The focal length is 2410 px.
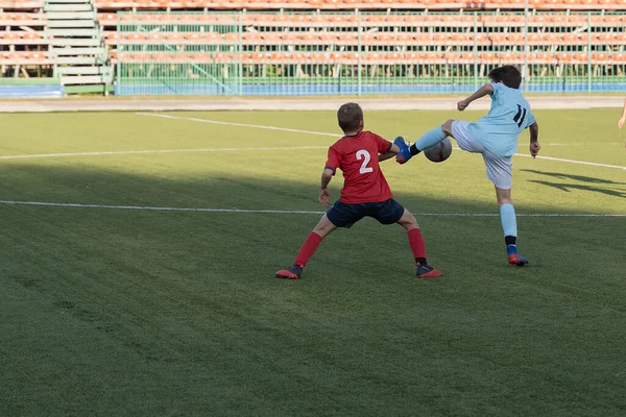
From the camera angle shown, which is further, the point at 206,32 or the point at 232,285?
the point at 206,32

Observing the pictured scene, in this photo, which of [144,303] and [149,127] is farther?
[149,127]

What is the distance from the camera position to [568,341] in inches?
480

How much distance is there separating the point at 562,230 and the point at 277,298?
6.21m

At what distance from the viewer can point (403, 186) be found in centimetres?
2728

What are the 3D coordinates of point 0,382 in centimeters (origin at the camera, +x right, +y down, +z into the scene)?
(-138, 77, 1066)

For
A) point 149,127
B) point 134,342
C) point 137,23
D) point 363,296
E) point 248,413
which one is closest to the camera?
point 248,413

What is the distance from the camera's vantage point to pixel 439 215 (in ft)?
73.2

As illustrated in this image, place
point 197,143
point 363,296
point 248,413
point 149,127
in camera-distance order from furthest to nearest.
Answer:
point 149,127 → point 197,143 → point 363,296 → point 248,413

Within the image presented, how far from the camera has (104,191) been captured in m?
26.0

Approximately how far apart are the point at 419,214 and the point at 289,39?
189ft

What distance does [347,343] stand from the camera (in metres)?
12.1

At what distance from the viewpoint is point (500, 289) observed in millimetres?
15070

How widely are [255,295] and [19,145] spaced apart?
24700mm

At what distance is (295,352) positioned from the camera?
11719 mm

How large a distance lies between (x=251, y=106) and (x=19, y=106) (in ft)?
21.2

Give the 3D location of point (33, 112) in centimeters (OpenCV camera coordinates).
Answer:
(-701, -242, 6059)

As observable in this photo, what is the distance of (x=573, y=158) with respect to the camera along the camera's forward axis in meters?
34.4

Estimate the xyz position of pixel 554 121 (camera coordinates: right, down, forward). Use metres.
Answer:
(5.40, -1.95, 53.91)

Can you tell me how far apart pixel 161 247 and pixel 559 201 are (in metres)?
7.02

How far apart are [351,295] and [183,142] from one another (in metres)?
25.8

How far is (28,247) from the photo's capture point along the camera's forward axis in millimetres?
18266

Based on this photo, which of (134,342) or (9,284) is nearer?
(134,342)
